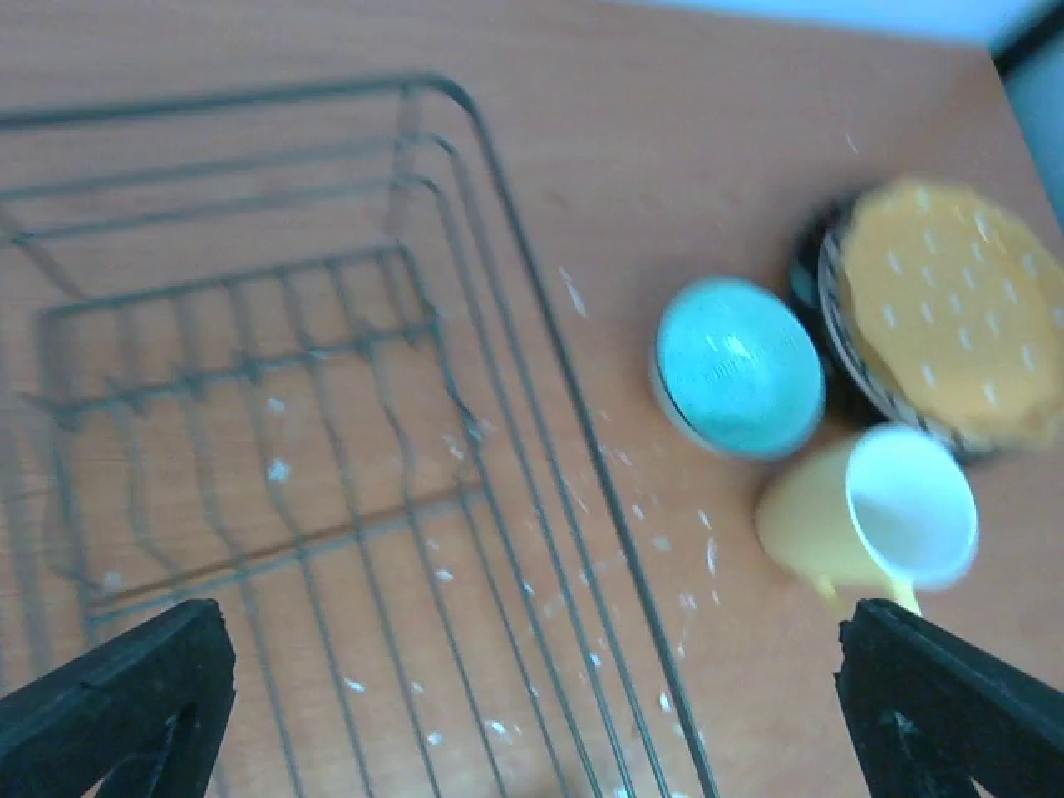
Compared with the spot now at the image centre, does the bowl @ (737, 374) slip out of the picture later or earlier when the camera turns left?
earlier
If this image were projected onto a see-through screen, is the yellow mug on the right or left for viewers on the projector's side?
right
